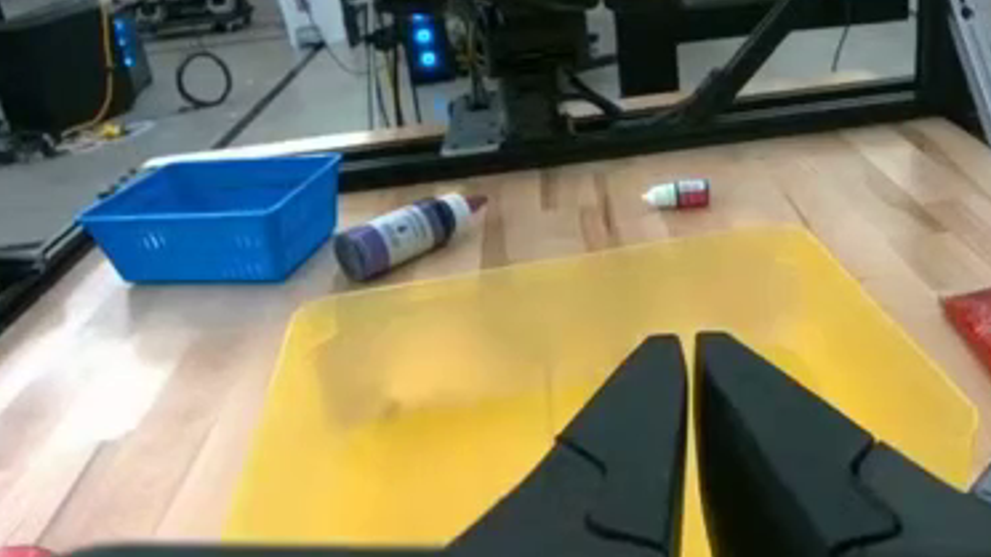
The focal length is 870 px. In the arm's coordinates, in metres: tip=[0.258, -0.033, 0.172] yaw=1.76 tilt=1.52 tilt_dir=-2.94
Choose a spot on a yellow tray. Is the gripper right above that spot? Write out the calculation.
Yellow tray: pixel (440, 369)
Spot straight below the gripper: below the picture
Error right in the picture ~ -0.124 m
Error up in the picture ~ 0.295 m
Picture right, in the arm's axes = (cos(yaw), sin(yaw)) = (cos(1.76), sin(1.76)) = (-0.188, 0.982)
Picture up, in the arm's axes = (-sin(yaw), cos(yaw)) = (-0.982, -0.188)
Move = error right * picture right + error up * picture up = -0.124 * (-0.188, 0.982) + 0.295 * (-0.982, -0.188) = (-0.266, -0.177) m
Goal = tip + move = (0.258, -0.033) + (-0.266, -0.177) = (-0.008, -0.210) m
Distance to move = sqrt((-0.266)**2 + (-0.177)**2) = 0.320 m
Lined up (within 0.02 m)? 0.320 >= 0.02, so no
